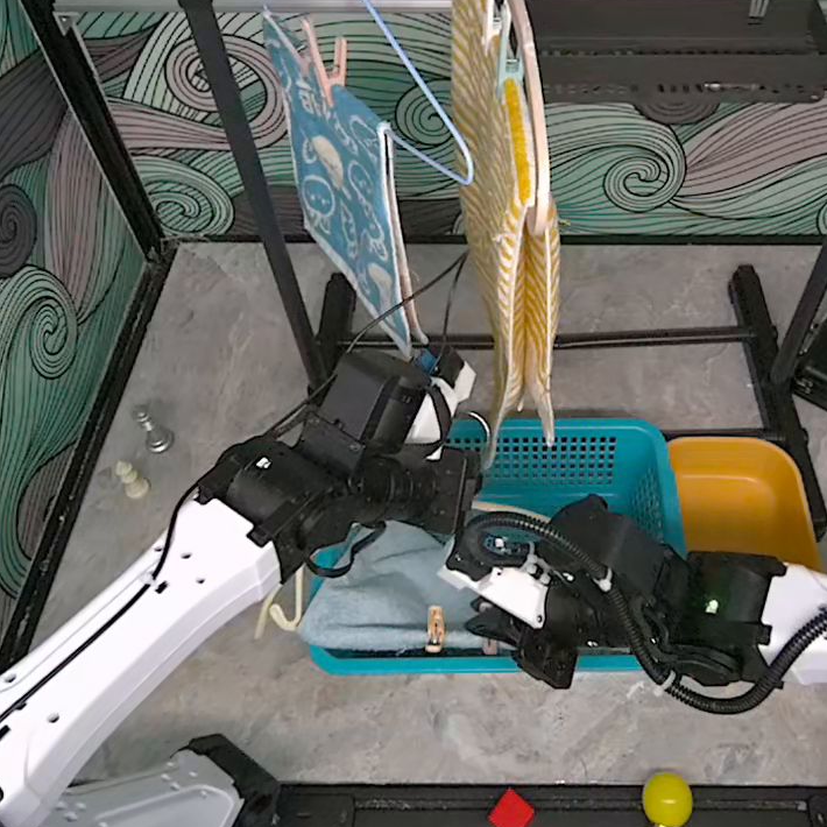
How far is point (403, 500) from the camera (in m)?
0.64
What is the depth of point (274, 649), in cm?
86.0
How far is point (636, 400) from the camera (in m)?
1.07
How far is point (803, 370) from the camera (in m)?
1.01
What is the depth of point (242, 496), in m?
0.53
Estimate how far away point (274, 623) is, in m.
0.77
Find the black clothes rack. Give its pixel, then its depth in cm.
(790, 346), 97.6 cm
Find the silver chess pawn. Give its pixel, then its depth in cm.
(160, 440), 100.4 cm
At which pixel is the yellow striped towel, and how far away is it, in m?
(520, 275), 0.641 m
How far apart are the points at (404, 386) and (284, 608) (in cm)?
30.8
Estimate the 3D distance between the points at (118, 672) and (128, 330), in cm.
85.1
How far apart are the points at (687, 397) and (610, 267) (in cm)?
24.2
